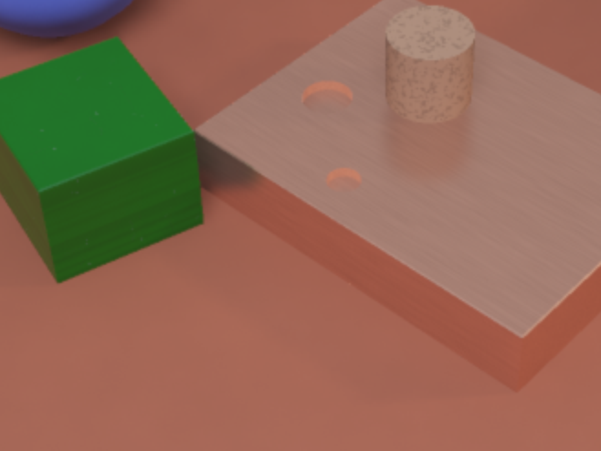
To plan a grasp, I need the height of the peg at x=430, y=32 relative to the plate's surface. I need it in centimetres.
2.8 cm
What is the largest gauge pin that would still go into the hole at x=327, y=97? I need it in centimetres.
1.8 cm
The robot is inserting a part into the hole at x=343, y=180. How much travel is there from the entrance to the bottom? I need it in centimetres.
0.4 cm
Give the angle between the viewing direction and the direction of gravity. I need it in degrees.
45°
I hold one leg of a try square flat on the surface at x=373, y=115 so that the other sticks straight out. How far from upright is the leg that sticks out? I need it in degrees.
0°
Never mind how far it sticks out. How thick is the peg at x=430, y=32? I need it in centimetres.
3.1 cm
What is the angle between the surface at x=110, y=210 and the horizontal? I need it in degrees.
90°
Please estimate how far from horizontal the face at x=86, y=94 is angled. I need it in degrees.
0°
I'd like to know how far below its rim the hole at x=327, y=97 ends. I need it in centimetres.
0.4 cm
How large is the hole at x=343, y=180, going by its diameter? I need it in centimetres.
1.2 cm
